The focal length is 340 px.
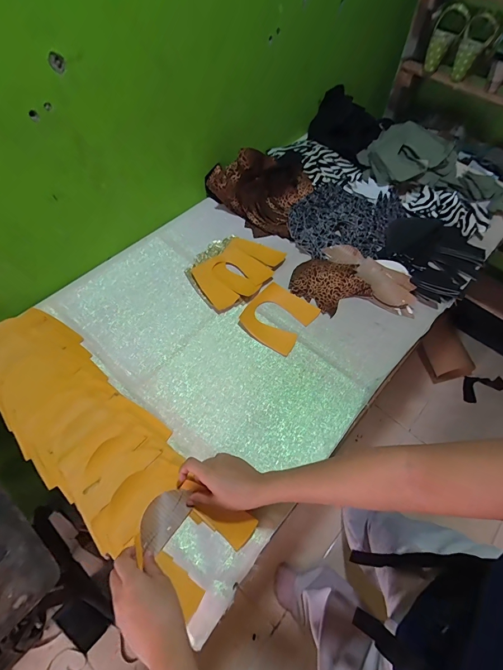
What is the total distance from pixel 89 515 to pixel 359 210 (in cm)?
80.9

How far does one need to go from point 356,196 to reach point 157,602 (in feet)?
2.92

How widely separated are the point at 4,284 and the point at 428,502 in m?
0.72

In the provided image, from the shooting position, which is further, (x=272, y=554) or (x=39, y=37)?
(x=272, y=554)

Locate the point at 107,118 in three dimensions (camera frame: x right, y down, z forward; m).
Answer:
(-0.234, -0.354, 0.568)

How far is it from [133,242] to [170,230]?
3.48 inches

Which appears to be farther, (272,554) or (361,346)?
(272,554)

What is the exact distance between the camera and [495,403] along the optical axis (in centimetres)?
139.3

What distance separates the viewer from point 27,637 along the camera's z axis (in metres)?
0.72

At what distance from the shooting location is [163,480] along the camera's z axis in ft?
1.67

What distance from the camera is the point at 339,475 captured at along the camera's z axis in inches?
15.56

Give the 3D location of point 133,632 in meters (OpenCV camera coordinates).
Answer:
(-0.123, 0.313, 0.352)

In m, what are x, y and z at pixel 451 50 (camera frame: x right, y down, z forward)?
(0.588, -0.835, 0.993)

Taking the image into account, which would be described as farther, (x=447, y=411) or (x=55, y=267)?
(x=447, y=411)

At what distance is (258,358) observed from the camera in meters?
0.63

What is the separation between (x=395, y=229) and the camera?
76.8 cm

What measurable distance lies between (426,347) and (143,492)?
4.328 ft

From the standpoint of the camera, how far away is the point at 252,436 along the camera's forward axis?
1.824 ft

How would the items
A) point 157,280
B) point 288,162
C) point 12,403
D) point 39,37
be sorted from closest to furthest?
1. point 39,37
2. point 12,403
3. point 157,280
4. point 288,162

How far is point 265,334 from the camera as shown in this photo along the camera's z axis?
649 mm

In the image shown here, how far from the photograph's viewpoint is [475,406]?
1.38m

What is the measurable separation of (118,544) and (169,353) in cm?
30.9

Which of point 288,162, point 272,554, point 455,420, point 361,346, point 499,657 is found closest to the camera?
point 499,657
